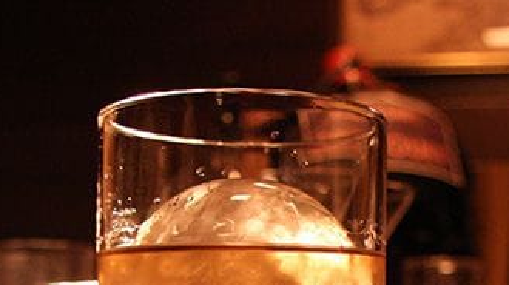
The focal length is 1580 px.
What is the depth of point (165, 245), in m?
0.426
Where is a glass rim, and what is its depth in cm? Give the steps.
Pixel: (239, 90)
Edges: (97, 114), (384, 117)
Size in pixels = √((384 − 97)² + (117 − 114)²) = 287 px
True size ≈ 8.1 cm
Distance = focal length × true size ÷ size in pixels = 1580 × 8.1 ÷ 287 = 44.6 cm
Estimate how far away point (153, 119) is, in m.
0.437
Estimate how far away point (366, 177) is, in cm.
44.8
